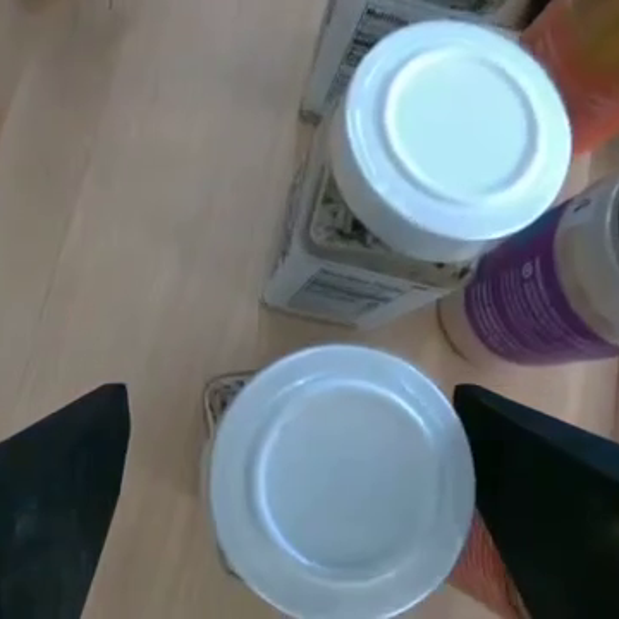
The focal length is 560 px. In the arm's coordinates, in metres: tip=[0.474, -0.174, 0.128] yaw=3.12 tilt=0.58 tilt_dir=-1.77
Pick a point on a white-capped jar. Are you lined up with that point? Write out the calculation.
White-capped jar: at (343, 473)
Where the gripper would land: (294, 405)
Gap right in the image ≈ 0.004 m
Gap up in the image ≈ -0.012 m
Image right, in the arm's axes = (cos(yaw), sin(yaw)) = (cos(3.12), sin(3.12)) = (-1.000, 0.022)
Image up, in the arm's axes = (-sin(yaw), cos(yaw)) = (-0.022, -1.000)
Move = gap right · image right + gap up · image up = 0.004 · (-1.000, 0.022) + (-0.012) · (-0.022, -1.000) = (-0.004, 0.012) m
Target = tip + move = (0.474, -0.174) + (-0.004, 0.012) = (0.470, -0.162) m
Length of the move = √((-0.004)² + 0.012²) = 0.013 m
Lined up (within 0.02 m)? 0.013 < 0.02, so yes
